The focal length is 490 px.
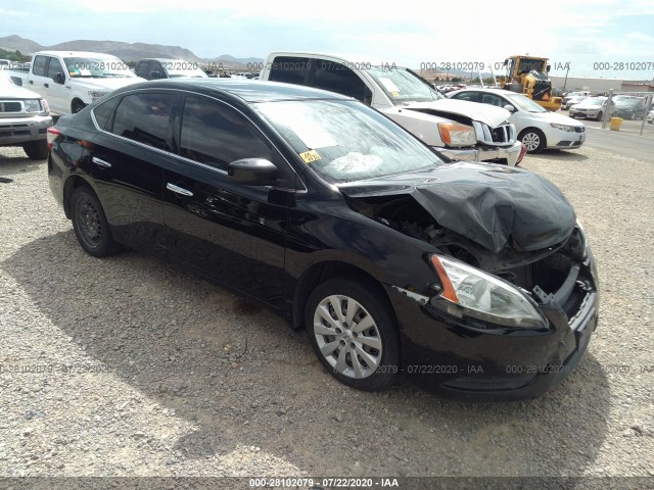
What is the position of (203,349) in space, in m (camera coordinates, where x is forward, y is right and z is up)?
(3.25, -0.82, -0.70)

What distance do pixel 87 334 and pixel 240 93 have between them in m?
1.99

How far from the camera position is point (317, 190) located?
2881 mm

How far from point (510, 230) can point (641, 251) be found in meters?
3.69

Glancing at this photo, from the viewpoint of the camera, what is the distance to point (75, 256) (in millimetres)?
4566

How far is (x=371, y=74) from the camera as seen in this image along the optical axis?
7387 mm

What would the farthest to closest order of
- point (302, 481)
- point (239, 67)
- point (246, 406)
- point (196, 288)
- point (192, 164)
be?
1. point (239, 67)
2. point (196, 288)
3. point (192, 164)
4. point (246, 406)
5. point (302, 481)

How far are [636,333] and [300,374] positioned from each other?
2.53 metres

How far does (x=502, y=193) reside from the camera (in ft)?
9.16

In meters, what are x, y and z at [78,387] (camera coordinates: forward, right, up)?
(2.85, -1.45, -0.83)

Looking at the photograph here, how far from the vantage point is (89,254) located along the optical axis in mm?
4574

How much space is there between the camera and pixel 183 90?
3.66 metres

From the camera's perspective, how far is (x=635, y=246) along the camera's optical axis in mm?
5578

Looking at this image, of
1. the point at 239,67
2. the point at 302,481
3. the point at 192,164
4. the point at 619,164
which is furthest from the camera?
the point at 239,67

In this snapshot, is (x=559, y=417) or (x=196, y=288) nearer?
(x=559, y=417)

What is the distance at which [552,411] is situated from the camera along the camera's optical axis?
2787mm

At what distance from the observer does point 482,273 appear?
2453 millimetres

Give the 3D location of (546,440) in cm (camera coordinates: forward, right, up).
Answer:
(258, 116, -103)

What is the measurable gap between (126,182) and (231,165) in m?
1.47

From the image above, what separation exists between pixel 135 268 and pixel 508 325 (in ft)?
10.7

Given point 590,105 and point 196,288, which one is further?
point 590,105

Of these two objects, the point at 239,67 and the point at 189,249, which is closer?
the point at 189,249

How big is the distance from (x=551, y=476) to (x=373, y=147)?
7.46ft
